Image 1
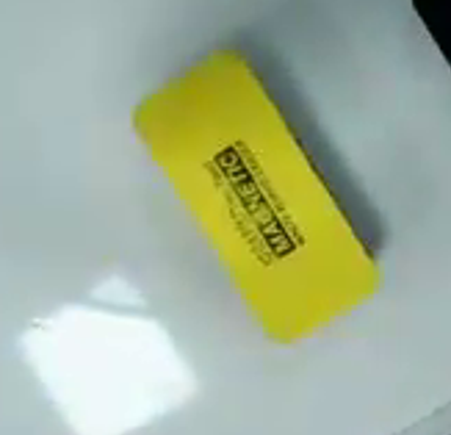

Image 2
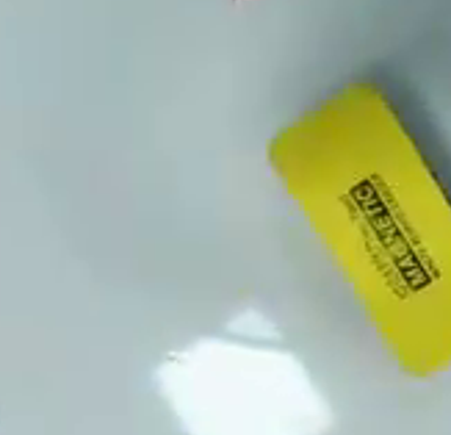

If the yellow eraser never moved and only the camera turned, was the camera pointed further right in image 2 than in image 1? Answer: no
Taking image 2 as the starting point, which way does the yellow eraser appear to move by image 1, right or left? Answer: left
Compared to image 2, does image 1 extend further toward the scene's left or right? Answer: right
